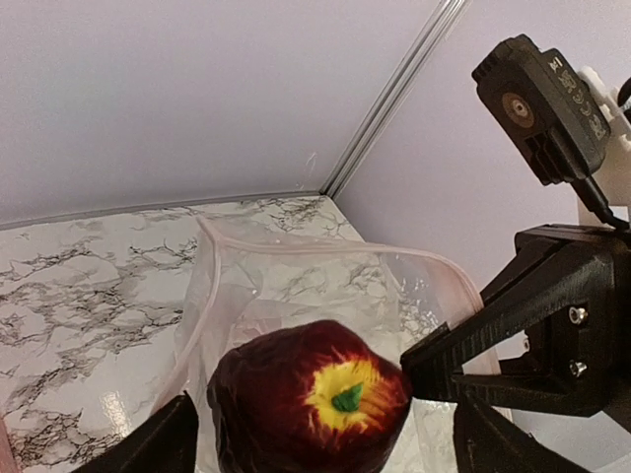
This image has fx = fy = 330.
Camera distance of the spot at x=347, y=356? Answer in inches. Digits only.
3.0

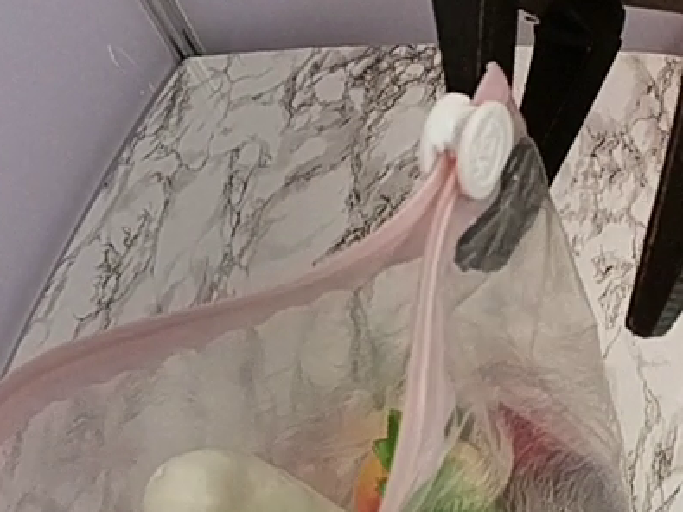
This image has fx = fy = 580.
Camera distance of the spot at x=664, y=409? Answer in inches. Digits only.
14.3

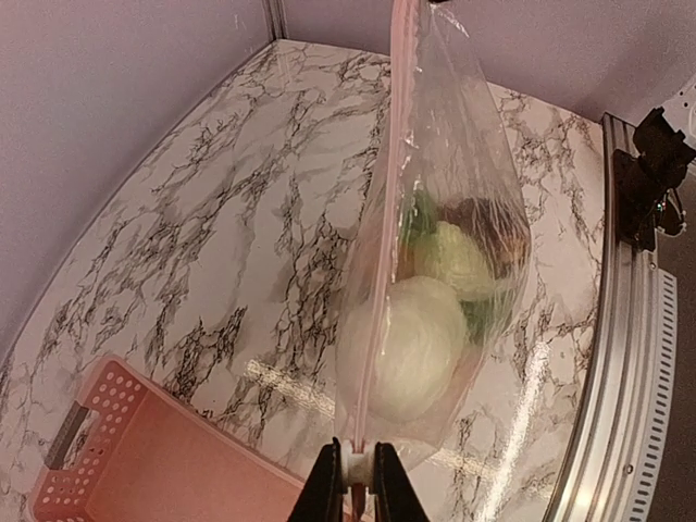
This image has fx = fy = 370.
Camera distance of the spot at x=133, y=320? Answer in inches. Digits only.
15.5

